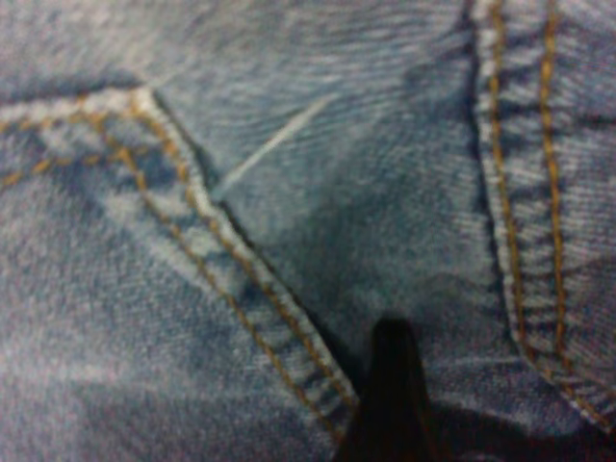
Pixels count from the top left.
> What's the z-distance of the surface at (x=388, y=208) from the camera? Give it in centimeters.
11.6
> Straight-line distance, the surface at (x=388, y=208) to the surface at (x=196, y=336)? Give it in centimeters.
4.8
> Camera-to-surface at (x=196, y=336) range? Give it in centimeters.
12.3
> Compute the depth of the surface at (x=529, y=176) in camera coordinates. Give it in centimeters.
10.9
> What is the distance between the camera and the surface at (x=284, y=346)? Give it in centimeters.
12.4
